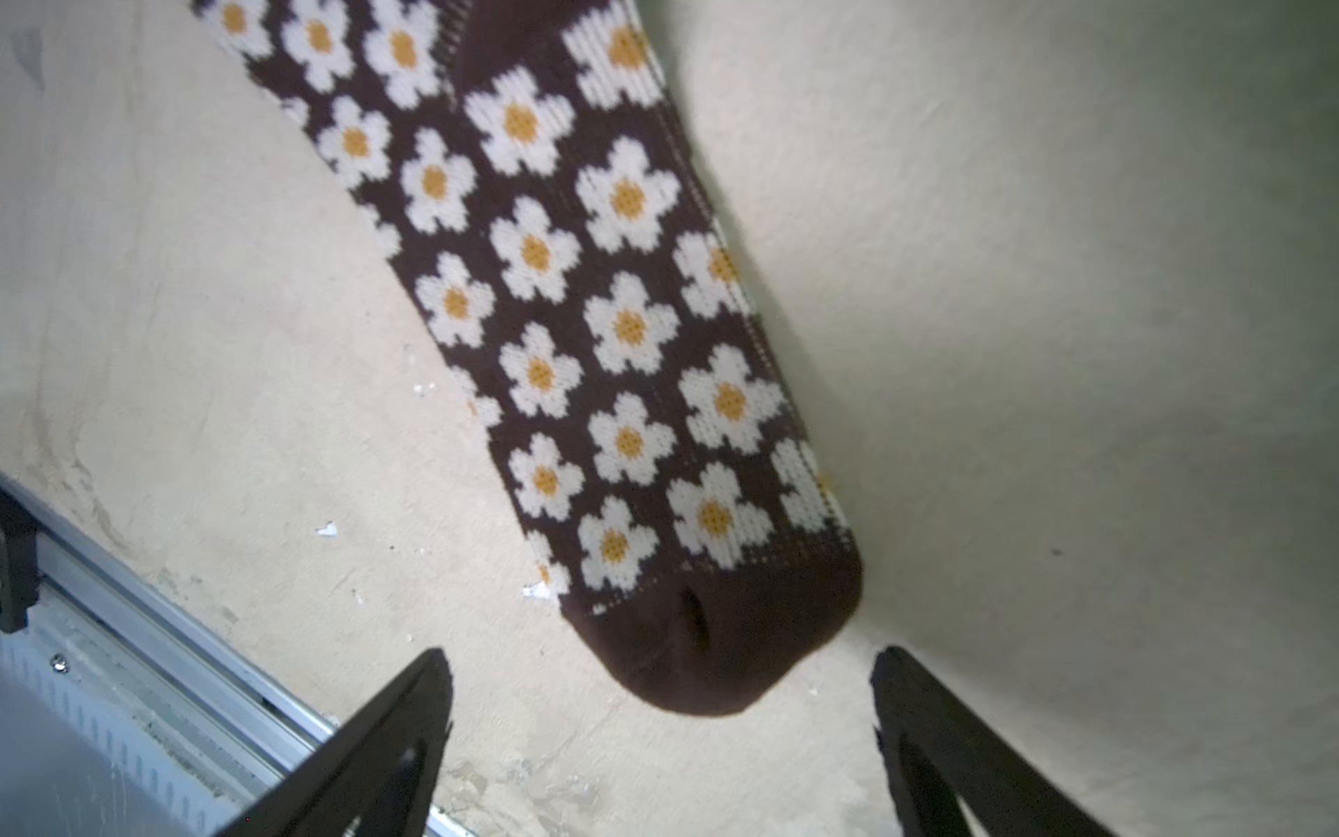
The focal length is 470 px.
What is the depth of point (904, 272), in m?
0.091
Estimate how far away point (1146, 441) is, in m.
0.086
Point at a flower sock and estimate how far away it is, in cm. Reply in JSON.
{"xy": [490, 120], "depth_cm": 10.4}
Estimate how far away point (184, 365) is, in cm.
16.2
